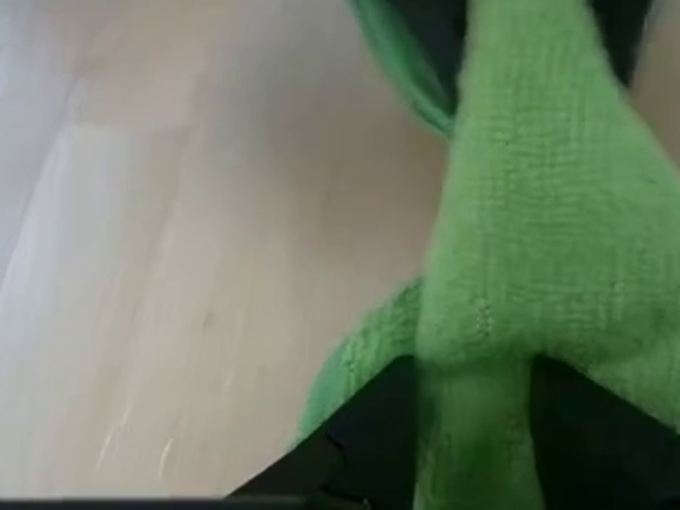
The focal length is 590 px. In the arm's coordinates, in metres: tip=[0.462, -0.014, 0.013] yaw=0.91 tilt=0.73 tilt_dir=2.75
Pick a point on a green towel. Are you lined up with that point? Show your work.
Green towel: at (560, 267)
Going straight down, the gripper lands at: (473, 394)
Offset right in the image ≈ 0.017 m
Offset up in the image ≈ 0.020 m
Image right, in the arm's axes = (cos(yaw), sin(yaw)) = (cos(0.91), sin(0.91)) = (0.614, 0.790)
Image up, in the arm's axes = (-sin(yaw), cos(yaw)) = (-0.790, 0.614)
Move = offset right · image right + offset up · image up = 0.017 · (0.614, 0.790) + 0.020 · (-0.790, 0.614) = (-0.005, 0.026) m
Goal = tip + move = (0.462, -0.014) + (-0.005, 0.026) = (0.457, 0.012) m
Distance to move = √((-0.005)² + 0.026²) = 0.026 m
Lined up (within 0.02 m)? 0.026 ≥ 0.02, so no
